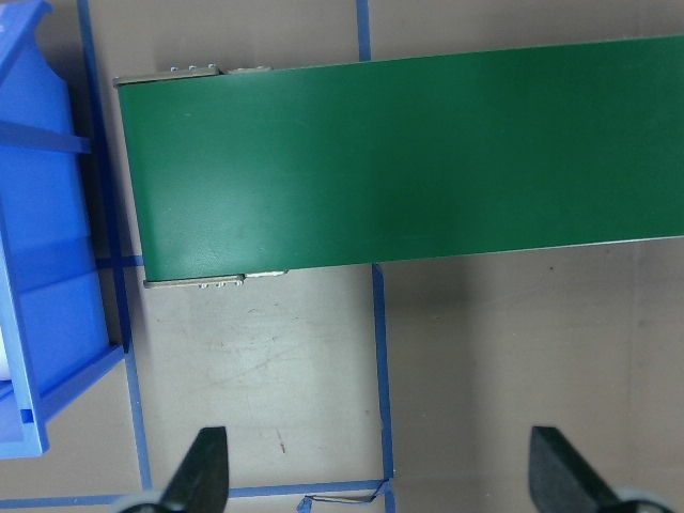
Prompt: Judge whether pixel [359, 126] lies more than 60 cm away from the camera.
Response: nope

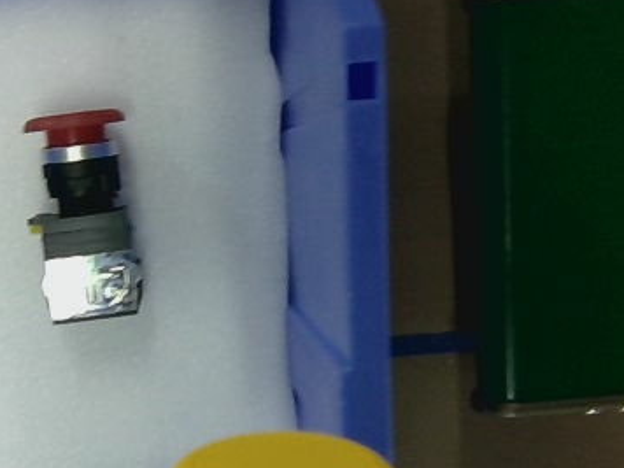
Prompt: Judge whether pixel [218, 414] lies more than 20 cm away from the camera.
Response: yep

